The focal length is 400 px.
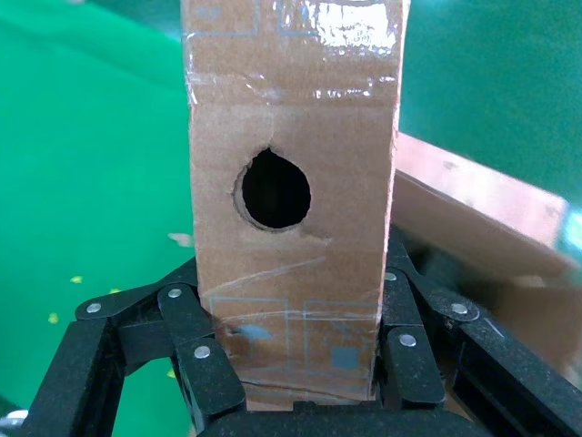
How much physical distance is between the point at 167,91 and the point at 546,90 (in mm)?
540

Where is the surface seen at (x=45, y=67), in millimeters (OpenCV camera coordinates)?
(-362, -221, 580)

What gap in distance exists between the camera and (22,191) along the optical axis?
56.9 centimetres

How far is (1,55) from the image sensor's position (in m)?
0.583

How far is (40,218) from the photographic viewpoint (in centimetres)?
56.6

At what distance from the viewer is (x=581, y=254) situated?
0.541 metres

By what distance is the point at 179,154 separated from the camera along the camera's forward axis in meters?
0.568

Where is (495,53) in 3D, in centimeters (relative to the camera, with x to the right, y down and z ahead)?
(29.2, -23.6, 56.5)

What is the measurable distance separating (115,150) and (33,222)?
0.157m

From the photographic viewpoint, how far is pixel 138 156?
0.569 metres

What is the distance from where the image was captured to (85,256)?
1.848 ft

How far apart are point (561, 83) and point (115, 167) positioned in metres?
0.646

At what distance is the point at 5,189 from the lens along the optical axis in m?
0.570

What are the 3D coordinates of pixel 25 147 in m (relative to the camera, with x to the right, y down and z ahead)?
(-0.386, -0.102, 0.573)

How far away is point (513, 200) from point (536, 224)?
0.148 feet

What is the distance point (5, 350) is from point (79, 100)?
37.6cm

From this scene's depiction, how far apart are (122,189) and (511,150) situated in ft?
1.813

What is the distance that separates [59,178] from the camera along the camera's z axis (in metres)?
0.569
